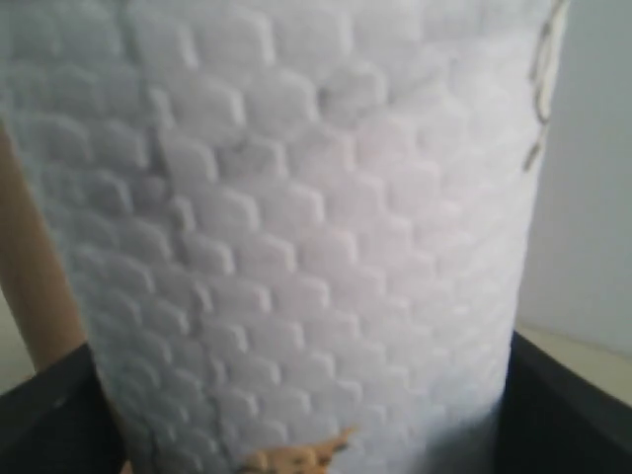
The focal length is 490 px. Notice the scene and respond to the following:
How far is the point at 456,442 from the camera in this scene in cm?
7.8

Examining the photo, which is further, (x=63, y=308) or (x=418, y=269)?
(x=63, y=308)

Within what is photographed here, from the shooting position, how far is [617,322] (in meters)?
0.347

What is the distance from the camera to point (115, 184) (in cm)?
5.4

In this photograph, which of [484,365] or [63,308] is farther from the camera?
[63,308]

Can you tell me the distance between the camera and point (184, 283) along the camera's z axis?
5.8 centimetres

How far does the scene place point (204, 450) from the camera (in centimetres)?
6.6

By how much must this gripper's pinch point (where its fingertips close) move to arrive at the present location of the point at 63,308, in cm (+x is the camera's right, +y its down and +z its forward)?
(-12.2, 1.3, 12.0)

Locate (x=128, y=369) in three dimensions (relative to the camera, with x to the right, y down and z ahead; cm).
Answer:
(-2.5, 2.1, 6.7)

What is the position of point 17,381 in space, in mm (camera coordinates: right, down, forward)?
(-206, 114, 340)

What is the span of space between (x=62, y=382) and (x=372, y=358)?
1.85 inches

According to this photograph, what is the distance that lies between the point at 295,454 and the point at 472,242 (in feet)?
0.117

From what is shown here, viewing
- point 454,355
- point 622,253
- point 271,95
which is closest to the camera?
point 271,95

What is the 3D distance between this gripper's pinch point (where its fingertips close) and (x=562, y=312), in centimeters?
30.6

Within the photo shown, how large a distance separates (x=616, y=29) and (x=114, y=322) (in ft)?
0.988

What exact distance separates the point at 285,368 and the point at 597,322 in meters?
0.362

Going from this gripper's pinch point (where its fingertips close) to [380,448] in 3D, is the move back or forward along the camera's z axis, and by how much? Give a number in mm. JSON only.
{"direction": "back", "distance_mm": 53}

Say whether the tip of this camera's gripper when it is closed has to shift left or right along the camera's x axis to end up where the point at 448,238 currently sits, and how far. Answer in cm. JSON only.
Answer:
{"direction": "right", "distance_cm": 1.7}

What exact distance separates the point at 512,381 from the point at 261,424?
0.044 meters

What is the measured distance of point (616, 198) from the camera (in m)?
0.308

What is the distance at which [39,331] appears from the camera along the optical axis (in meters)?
0.239

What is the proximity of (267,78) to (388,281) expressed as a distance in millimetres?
28

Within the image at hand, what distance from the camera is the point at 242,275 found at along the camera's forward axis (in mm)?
56

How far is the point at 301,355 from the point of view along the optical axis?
0.201 feet

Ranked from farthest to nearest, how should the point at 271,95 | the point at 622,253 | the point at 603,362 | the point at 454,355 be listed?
1. the point at 603,362
2. the point at 622,253
3. the point at 454,355
4. the point at 271,95

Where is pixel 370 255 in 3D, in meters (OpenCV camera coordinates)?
(0.007, 0.005, 0.057)
